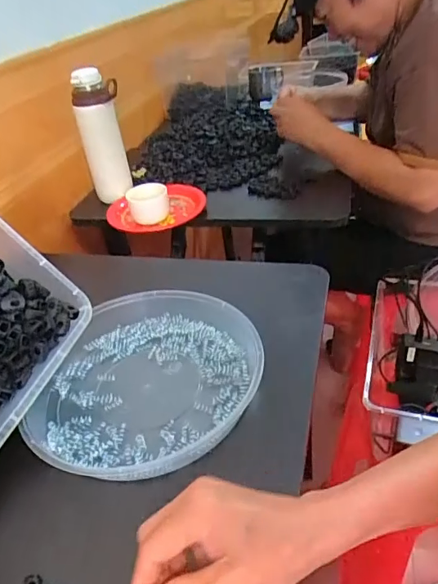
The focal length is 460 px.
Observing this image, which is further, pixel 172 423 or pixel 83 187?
pixel 83 187

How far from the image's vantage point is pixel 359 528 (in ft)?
0.92

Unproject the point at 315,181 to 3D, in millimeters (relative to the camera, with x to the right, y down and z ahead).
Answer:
(173, -196, 827)

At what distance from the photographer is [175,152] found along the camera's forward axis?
909 mm

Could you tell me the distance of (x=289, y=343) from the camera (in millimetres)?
552

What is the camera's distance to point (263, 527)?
271 millimetres

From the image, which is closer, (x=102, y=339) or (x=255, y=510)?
(x=255, y=510)

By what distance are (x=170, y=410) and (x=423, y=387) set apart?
0.48 m

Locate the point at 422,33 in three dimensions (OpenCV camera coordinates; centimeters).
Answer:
(31.2, -39.6, 71.2)

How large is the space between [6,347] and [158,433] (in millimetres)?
159

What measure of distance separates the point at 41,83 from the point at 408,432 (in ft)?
2.65

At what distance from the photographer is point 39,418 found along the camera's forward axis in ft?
1.47

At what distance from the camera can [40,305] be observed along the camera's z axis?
463 millimetres

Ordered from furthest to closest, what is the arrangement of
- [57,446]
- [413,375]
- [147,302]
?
1. [413,375]
2. [147,302]
3. [57,446]

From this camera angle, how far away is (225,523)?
0.27 meters

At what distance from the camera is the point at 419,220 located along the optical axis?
0.89 meters

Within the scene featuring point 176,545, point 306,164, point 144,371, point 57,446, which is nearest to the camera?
point 176,545

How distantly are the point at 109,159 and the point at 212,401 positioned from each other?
538 millimetres

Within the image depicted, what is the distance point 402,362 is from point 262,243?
0.34m

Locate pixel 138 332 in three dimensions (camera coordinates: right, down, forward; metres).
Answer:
(-0.093, 0.047, 0.538)

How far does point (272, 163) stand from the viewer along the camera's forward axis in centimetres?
90.9

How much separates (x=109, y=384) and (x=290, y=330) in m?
0.21

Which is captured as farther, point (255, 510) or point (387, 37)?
point (387, 37)
